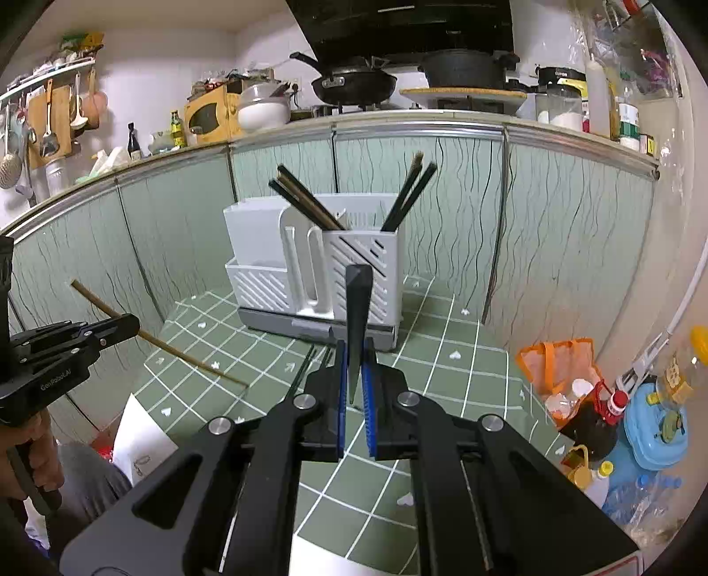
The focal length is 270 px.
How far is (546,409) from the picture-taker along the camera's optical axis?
24.6 cm

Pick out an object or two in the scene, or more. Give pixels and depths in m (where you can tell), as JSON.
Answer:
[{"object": "orange bag", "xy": [557, 367], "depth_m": 0.494}, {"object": "black chopstick", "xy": [357, 305]}, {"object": "brown chopstick", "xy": [186, 356]}, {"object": "white utensil rack", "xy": [265, 247], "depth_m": 0.346}, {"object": "blue plastic box", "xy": [654, 430]}, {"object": "white paper sheet", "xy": [136, 438]}]

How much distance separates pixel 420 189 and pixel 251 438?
21.7 cm

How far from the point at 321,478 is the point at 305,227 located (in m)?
0.28

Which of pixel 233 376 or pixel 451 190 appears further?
pixel 451 190

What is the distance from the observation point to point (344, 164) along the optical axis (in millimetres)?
697

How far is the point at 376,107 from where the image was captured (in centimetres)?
86.6

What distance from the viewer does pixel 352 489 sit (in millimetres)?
194

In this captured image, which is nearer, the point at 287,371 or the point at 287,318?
the point at 287,371

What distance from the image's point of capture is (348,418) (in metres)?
0.26

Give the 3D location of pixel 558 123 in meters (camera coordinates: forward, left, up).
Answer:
(0.420, -0.493, 0.379)

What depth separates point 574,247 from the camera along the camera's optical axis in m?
0.49

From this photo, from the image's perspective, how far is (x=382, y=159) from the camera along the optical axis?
0.65 m

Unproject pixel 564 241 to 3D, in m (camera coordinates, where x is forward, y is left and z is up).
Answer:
(0.499, -0.513, 0.100)

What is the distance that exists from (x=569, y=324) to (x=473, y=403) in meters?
0.57

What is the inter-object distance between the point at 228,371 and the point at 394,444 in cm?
32.6

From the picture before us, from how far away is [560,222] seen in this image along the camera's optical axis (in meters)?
0.49
